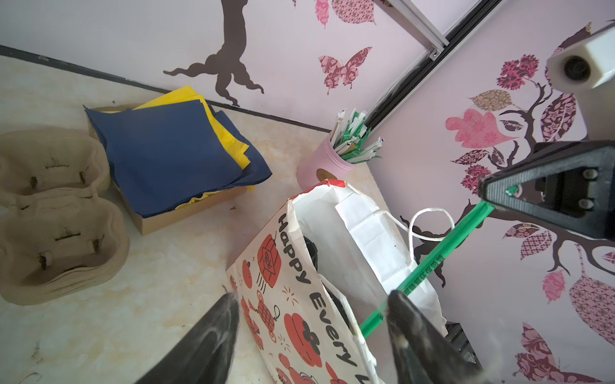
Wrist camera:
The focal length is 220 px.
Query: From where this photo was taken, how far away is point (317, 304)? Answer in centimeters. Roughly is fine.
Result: 19 centimeters
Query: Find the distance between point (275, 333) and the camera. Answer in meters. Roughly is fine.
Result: 0.27 meters
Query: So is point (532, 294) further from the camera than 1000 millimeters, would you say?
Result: no
